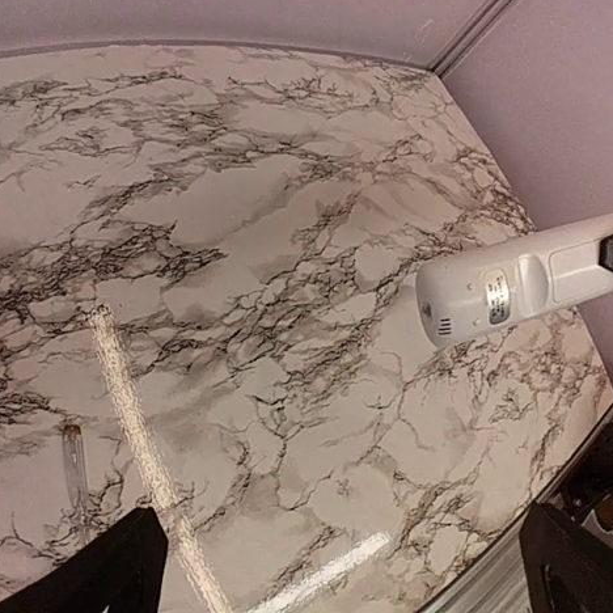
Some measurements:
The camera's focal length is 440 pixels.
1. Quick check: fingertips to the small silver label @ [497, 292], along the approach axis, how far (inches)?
Around 5.0 inches
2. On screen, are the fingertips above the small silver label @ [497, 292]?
No
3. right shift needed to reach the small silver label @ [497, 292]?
Yes
